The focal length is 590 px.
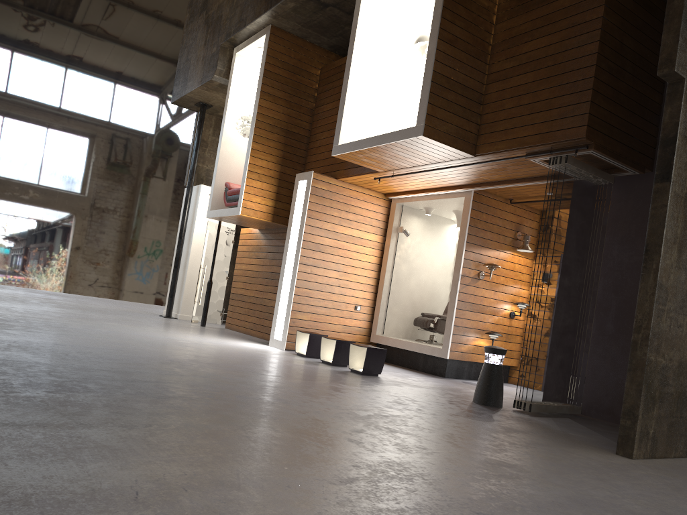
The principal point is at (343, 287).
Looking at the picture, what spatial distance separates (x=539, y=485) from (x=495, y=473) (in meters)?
0.26

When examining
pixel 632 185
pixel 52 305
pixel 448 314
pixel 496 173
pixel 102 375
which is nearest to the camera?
pixel 102 375

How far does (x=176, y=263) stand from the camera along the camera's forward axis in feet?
45.4

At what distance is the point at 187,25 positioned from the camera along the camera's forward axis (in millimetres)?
14143

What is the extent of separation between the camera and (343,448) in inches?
146

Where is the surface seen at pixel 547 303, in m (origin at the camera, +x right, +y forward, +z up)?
(2.33, 6.77, -0.19)

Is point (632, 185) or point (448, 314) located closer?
point (632, 185)

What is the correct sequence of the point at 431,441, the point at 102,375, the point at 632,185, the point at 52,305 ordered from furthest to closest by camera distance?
the point at 52,305 → the point at 632,185 → the point at 102,375 → the point at 431,441

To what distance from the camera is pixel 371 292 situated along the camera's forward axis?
10965 millimetres

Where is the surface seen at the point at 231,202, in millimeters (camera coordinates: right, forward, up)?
(-2178, 11516, 1649)

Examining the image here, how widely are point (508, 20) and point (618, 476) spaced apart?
19.1 feet

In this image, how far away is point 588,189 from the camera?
7.08 metres

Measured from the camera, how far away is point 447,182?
9.36m

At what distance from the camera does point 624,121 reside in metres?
6.78

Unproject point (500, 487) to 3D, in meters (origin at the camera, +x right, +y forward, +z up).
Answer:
(0.89, 3.37, -1.13)

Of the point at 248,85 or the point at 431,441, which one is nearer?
the point at 431,441

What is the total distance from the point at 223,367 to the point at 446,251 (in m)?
6.30

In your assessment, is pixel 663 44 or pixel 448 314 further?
pixel 448 314

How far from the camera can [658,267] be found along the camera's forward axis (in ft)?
16.2

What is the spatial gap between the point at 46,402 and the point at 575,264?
18.9 ft

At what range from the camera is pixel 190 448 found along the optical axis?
3155mm

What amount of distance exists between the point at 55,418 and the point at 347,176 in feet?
24.4

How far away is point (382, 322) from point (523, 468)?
277 inches
